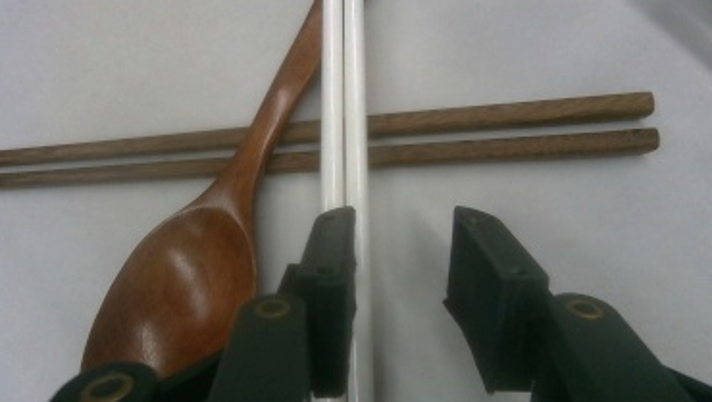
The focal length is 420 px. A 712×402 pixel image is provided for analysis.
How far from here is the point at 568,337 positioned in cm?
6.0

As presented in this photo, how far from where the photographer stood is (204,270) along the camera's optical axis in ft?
0.37

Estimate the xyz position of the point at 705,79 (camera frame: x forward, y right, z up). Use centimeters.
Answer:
(12.4, 10.5, 3.7)

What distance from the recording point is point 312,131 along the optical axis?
0.13 meters

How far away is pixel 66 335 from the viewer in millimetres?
133

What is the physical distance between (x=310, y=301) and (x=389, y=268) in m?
0.06

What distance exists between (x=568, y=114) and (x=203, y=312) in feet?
0.39

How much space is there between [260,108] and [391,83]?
0.136ft

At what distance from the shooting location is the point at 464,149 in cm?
12.4

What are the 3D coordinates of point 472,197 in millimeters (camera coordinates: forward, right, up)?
(126, 35, 1)

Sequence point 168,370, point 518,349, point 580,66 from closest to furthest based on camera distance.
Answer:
point 518,349 < point 168,370 < point 580,66

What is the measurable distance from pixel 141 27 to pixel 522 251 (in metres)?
0.14

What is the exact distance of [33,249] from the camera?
5.41 inches

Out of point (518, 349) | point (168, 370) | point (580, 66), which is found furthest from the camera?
point (580, 66)

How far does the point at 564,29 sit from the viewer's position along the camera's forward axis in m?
0.13

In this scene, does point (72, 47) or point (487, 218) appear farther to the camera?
point (72, 47)

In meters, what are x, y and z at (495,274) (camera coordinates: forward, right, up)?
(0.070, 0.024, -0.012)

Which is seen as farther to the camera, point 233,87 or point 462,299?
point 233,87

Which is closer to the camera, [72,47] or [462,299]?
[462,299]

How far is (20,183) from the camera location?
0.455 feet

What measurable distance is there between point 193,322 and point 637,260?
127mm

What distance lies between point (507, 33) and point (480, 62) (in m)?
0.01

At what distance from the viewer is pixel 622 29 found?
0.421 ft
